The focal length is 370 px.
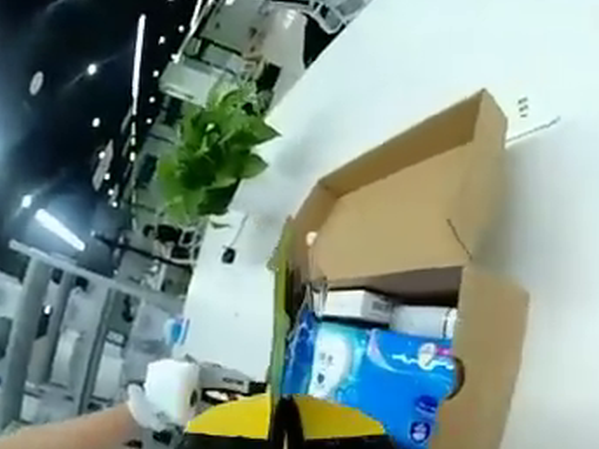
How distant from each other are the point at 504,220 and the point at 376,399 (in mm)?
200

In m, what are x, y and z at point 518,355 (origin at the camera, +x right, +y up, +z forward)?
(0.172, -0.100, 0.237)

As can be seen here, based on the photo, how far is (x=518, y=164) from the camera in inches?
12.12

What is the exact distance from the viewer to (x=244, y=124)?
2.515ft

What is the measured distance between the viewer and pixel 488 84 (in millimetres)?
375

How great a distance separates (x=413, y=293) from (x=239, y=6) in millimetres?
6357

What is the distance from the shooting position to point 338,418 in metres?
0.09

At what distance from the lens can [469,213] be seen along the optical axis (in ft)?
0.72

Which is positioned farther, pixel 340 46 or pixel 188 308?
pixel 188 308

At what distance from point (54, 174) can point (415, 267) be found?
4.11m

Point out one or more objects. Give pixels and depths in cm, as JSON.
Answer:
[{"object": "box", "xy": [417, 201], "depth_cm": 34.1}]

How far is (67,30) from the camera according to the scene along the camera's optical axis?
268.6 centimetres

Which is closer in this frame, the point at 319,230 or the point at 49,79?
the point at 319,230

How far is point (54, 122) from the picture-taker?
3059 millimetres

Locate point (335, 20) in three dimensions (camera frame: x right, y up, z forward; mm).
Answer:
(280, 1476, 2352)

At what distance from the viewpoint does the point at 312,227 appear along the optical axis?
51.2cm

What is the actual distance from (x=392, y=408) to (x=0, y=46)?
3251 mm

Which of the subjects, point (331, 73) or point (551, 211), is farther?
point (331, 73)
